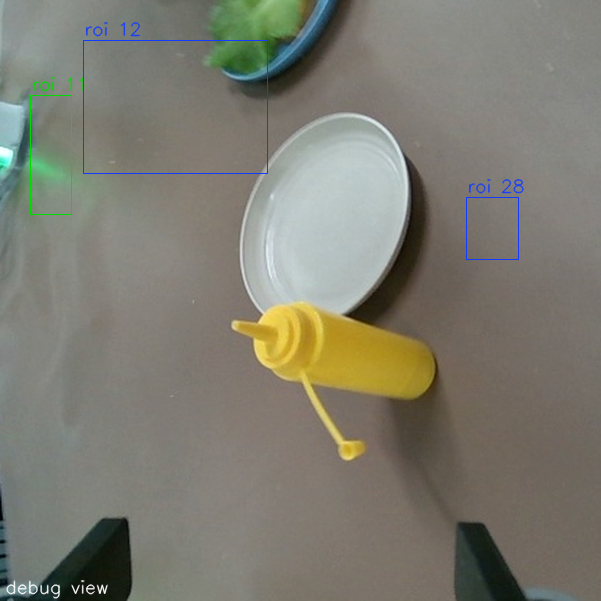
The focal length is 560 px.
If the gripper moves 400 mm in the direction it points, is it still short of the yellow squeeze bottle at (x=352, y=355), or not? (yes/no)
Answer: no
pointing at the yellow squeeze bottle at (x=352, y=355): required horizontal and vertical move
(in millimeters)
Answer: Move 24 mm right and 25 mm up to align with the yellow squeeze bottle at (x=352, y=355).
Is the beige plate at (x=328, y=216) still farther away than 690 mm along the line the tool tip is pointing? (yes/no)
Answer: no
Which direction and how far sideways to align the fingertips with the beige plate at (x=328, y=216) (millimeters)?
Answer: For the beige plate at (x=328, y=216): 9 mm right.
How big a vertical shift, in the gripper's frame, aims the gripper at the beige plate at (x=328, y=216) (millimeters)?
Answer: Roughly 124 mm up.
